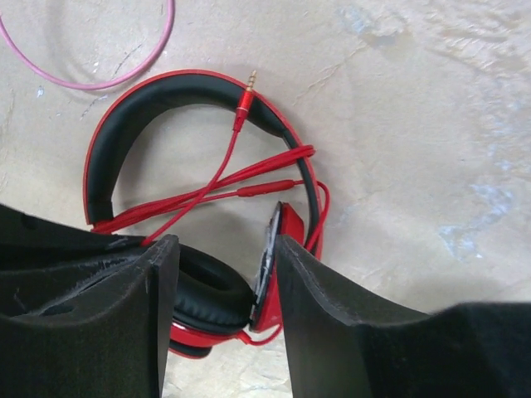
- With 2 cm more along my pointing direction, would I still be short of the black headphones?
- no
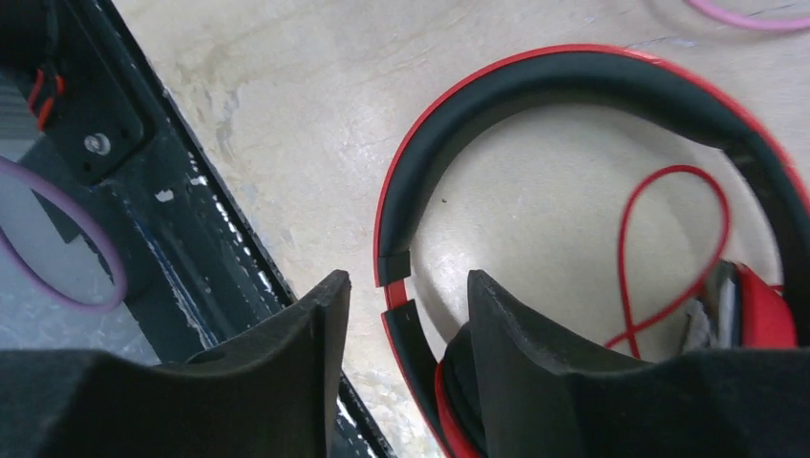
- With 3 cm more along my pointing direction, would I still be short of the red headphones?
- yes
